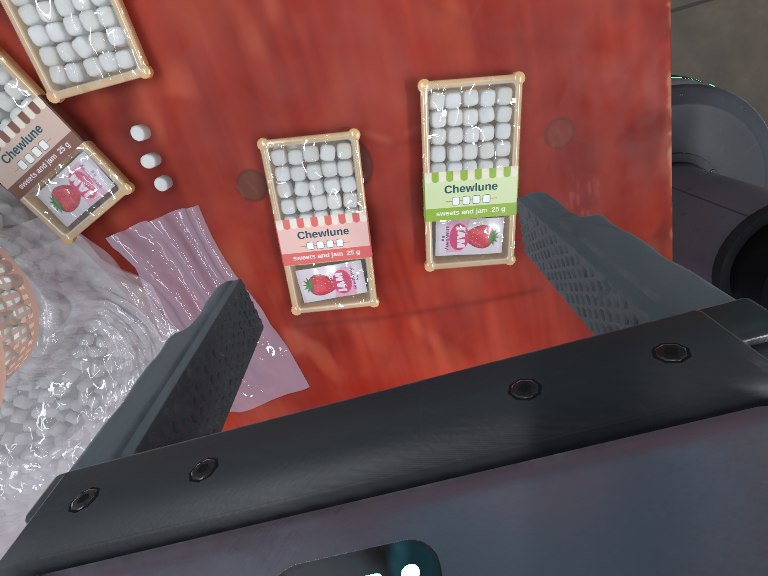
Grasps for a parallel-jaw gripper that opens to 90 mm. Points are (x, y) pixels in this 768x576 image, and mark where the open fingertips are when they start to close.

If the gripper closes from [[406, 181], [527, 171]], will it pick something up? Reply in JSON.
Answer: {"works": true}

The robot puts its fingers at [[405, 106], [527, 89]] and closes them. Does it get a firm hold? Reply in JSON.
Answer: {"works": false, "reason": "off_balance"}

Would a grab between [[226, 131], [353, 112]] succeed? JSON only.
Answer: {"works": false, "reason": "slips"}

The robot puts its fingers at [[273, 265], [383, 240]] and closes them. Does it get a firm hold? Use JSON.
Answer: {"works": true}

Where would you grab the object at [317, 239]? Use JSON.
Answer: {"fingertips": [[266, 231], [382, 219]]}

